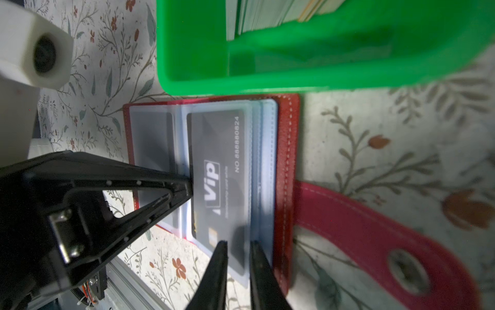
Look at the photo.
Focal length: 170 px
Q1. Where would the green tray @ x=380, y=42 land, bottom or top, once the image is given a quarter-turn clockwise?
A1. Bottom.

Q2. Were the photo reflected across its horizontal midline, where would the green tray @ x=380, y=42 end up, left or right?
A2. Right.

